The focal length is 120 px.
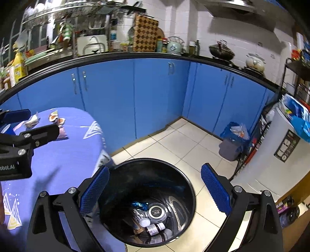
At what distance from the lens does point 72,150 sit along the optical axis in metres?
0.218

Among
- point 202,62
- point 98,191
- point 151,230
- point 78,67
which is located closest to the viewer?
point 98,191

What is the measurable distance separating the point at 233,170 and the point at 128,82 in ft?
3.659

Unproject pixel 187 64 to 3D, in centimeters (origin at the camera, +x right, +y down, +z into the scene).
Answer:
(32.9, -68.6, 105.3)

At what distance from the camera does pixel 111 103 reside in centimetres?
71.5

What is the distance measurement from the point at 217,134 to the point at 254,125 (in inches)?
17.62

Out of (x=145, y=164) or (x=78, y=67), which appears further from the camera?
(x=78, y=67)

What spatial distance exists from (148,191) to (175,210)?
0.406 feet

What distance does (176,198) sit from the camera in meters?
0.328

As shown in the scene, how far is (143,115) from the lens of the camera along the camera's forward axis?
981 mm

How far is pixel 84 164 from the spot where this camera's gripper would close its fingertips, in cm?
15.3

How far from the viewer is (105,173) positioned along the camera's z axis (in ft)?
0.330

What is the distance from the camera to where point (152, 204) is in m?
0.405

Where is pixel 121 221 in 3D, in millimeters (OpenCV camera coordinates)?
(-117, 318, 323)

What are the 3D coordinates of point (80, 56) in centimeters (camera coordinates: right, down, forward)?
(-62.8, -63.2, 71.1)

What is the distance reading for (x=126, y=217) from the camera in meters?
0.348

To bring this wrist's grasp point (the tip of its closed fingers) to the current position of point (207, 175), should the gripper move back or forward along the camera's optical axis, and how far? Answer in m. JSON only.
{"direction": "back", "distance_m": 0.033}

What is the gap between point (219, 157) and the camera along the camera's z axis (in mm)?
1002

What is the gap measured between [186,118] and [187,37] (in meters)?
1.096

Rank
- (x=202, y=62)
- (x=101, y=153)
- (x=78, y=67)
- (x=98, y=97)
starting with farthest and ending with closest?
(x=202, y=62) → (x=98, y=97) → (x=78, y=67) → (x=101, y=153)

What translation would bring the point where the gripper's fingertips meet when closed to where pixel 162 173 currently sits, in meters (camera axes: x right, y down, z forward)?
(0.019, 0.077, 0.183)

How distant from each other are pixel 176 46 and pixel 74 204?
1.545 meters

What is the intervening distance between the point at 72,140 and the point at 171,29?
5.735ft

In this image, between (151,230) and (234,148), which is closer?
(151,230)

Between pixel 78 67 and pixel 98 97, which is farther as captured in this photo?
pixel 98 97

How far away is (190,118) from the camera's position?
4.627 feet

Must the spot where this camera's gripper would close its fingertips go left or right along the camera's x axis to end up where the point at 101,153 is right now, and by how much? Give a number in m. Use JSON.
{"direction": "left", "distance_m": 0.110}
